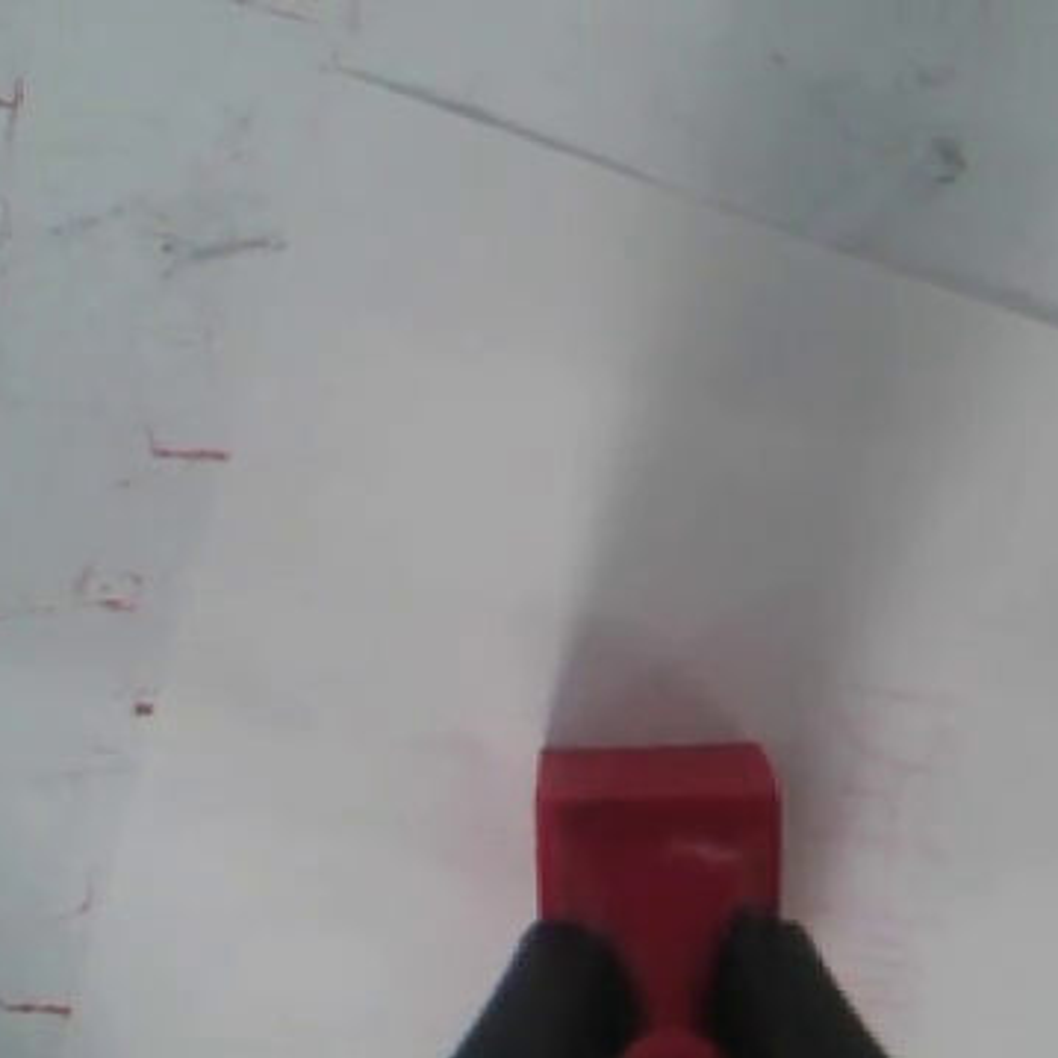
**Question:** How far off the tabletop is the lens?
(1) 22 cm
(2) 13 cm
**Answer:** 2

